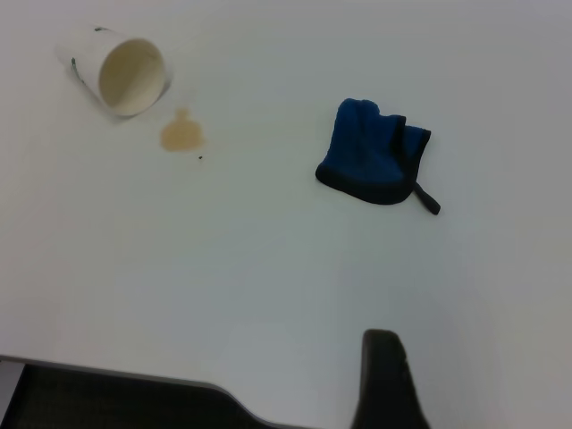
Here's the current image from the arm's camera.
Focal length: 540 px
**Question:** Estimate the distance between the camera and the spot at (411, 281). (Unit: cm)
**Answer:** 51.5

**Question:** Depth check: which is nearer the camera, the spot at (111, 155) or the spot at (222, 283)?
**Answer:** spot at (222, 283)

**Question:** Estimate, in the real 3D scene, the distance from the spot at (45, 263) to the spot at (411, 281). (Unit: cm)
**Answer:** 35.6

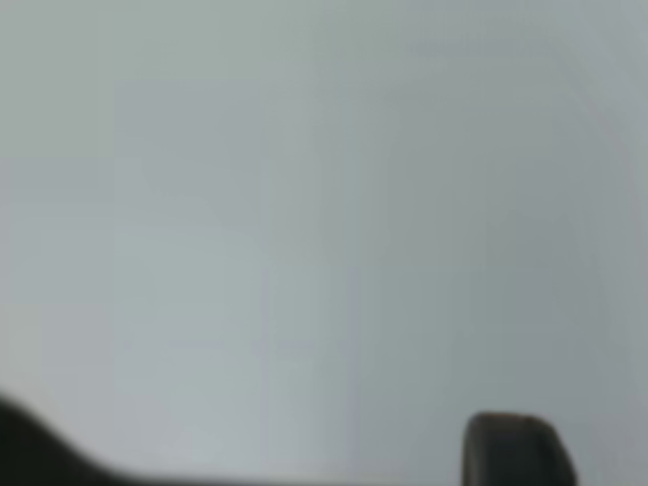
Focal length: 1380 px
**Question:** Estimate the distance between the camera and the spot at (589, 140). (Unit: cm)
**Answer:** 49.0

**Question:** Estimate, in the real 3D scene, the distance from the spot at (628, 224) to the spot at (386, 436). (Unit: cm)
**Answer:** 11.1

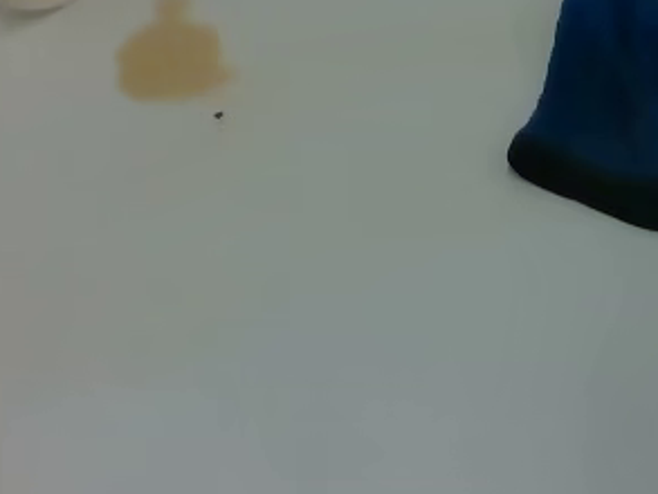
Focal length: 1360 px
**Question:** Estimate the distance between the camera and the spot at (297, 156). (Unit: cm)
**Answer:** 59.2

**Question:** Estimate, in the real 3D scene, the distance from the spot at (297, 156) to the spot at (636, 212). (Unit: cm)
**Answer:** 14.7

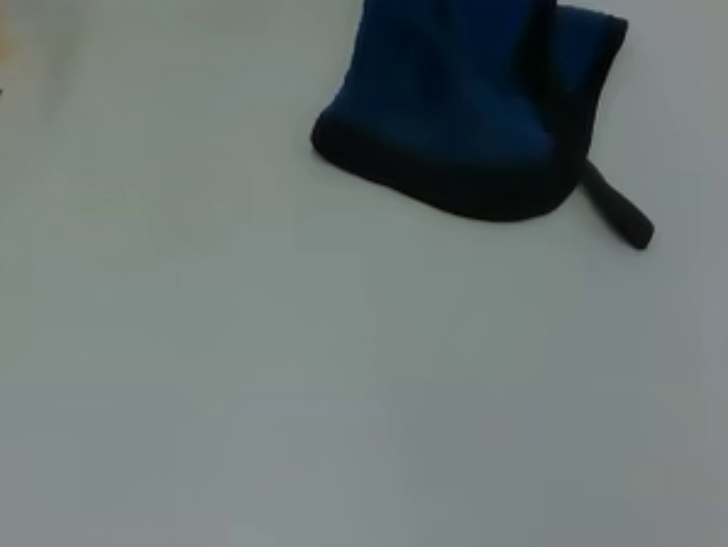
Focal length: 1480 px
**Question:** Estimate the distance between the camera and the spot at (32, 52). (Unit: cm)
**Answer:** 60.2

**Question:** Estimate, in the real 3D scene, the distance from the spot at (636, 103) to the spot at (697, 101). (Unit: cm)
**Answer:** 2.4

